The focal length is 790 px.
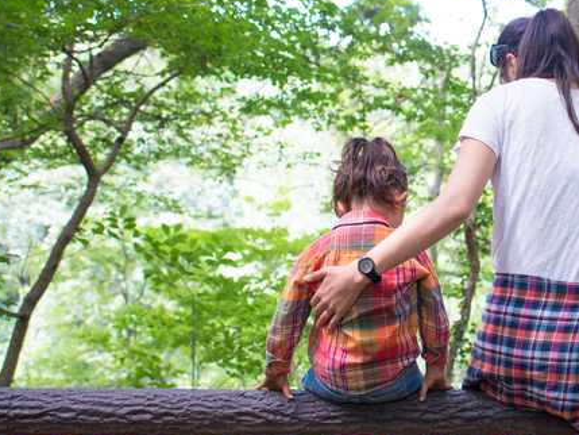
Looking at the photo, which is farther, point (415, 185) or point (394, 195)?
point (415, 185)

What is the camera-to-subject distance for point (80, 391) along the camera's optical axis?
228 centimetres

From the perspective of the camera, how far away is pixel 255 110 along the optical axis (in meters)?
7.98

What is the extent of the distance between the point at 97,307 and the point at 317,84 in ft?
32.7

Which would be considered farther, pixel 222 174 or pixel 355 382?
pixel 222 174

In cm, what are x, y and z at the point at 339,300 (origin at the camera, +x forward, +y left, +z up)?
(207, -13, -22)

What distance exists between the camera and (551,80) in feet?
7.36

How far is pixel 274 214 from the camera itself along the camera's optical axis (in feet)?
29.3

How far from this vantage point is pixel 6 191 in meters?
8.01

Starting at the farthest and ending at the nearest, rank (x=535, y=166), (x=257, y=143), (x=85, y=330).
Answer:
(x=257, y=143), (x=85, y=330), (x=535, y=166)

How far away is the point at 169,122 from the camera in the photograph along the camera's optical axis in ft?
24.9

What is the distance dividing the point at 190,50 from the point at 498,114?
377 cm

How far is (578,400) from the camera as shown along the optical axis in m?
2.11

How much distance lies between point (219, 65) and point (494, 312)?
4273mm

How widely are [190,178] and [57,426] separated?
2253cm

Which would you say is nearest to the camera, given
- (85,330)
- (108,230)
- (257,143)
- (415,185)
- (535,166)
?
(535,166)

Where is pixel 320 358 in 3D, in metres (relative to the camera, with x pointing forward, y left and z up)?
(2.26, -0.09, -0.41)

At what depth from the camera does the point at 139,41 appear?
20.9 ft

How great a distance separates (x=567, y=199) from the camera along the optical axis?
2.12m

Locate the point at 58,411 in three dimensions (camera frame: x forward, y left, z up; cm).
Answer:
(225, 66, -56)

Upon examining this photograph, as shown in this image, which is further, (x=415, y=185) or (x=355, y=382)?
(x=415, y=185)

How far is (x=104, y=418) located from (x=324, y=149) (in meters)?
19.2

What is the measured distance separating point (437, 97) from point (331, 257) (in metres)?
5.88
